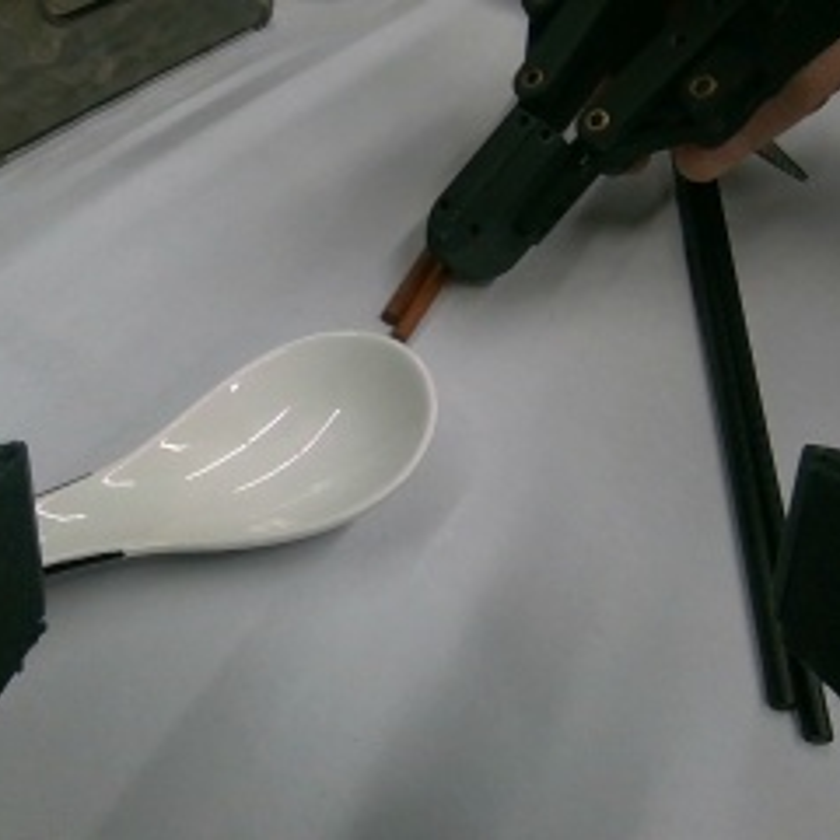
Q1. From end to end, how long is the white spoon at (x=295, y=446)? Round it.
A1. Roughly 7 centimeters

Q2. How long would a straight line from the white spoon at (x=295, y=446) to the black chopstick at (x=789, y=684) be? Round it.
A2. Roughly 11 centimeters

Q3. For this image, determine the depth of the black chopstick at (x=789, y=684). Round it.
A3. Roughly 15 centimeters

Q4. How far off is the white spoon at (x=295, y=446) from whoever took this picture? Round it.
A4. Roughly 15 centimeters

